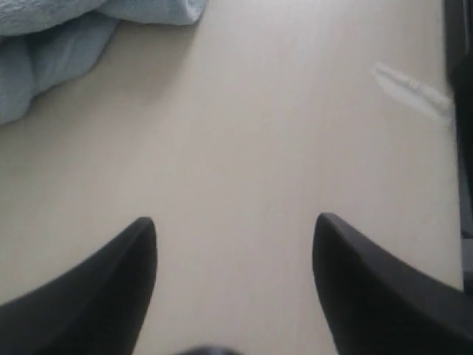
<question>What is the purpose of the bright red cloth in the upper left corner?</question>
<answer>The cloth in the upper left corner is a greyish blue rather than bright red, and its purpose is not evident.</answer>
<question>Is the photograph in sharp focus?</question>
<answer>No, the photograph is rather soft and blurry overall.</answer>
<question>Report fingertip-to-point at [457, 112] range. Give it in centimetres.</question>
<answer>Approximately 20.5 cm</answer>
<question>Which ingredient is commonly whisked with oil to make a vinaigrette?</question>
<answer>Vinegar.</answer>
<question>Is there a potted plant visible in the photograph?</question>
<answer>No, there is not.</answer>
